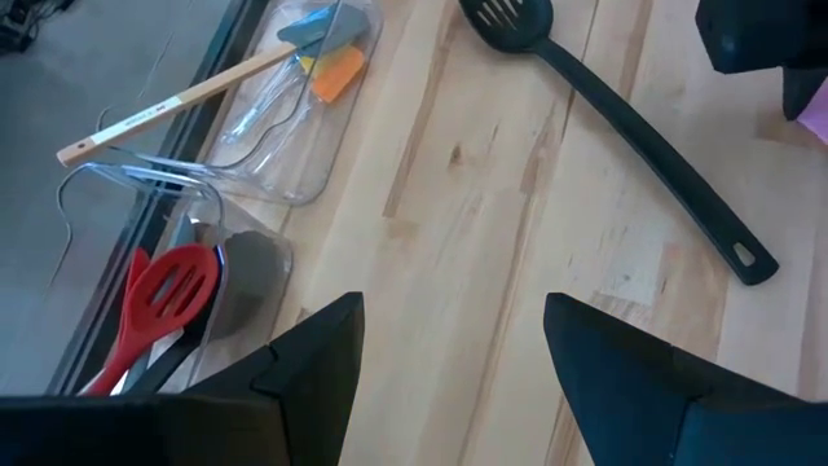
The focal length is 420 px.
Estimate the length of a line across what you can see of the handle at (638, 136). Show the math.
Actual span ≈ 23.7 cm
Edge pixels: (552, 41), (767, 278)
Span in pixels = √((767 - 552)² + (278 - 41)²) = 320 px
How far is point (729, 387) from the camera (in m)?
0.061
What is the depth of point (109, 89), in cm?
192.3
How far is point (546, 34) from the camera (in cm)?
36.4
